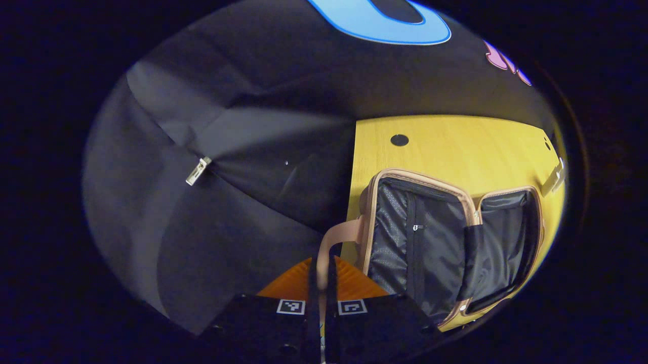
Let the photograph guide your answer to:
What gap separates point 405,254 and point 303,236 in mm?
353

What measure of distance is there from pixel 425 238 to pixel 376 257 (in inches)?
3.83

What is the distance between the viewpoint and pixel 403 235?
0.202 meters

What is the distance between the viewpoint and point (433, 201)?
0.226 m

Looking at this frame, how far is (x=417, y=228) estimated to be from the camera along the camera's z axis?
0.211 meters

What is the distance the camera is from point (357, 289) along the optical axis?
0.266ft

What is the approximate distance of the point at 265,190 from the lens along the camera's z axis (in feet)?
1.556

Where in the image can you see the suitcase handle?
(338, 237)

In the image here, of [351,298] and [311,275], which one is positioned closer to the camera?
[351,298]

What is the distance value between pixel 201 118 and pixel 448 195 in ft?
1.871

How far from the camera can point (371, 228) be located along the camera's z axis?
16.3 cm

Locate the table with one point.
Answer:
(445,146)

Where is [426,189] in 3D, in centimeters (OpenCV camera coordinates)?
(14.6, 0.8, 19.9)

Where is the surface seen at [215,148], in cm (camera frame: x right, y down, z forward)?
(-28.2, -10.7, 34.4)

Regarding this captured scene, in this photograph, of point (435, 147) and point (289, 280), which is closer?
point (289, 280)

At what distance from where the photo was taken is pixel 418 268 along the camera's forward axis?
17.8cm

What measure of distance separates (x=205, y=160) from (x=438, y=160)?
1.941 feet

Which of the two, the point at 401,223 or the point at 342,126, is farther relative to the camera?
the point at 342,126

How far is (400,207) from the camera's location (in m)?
0.219
